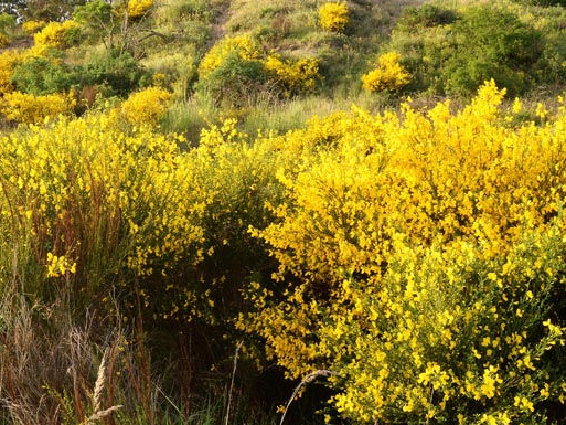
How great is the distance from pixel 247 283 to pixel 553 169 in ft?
6.51

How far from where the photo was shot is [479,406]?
291 centimetres

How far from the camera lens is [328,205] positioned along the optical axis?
390cm

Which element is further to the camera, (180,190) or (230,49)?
(230,49)

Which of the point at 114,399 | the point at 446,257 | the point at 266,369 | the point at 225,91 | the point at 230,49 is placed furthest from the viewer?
the point at 230,49

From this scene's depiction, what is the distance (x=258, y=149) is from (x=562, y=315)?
105 inches

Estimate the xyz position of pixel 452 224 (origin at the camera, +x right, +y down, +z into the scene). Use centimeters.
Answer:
(94, 6, 370)

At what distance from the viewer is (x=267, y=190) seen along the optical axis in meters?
4.95

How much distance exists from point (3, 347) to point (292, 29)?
1768 centimetres

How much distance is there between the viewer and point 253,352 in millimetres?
3649

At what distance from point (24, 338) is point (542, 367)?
225cm

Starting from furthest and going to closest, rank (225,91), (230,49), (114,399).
1. (230,49)
2. (225,91)
3. (114,399)

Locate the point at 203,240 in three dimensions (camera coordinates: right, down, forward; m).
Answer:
(-0.50, 0.17, 3.93)

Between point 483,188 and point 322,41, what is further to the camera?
point 322,41

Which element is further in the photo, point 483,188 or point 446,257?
point 483,188

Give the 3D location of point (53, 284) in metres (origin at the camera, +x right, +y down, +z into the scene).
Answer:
(-1.15, 0.36, 3.08)

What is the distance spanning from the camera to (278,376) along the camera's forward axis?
3933 mm

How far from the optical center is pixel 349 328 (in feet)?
10.1

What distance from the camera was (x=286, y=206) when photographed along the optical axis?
4.27 metres

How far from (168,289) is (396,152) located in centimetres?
168

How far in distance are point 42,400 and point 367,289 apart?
1691 mm

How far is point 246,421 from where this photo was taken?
10.9 feet

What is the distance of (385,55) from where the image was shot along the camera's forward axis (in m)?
15.9
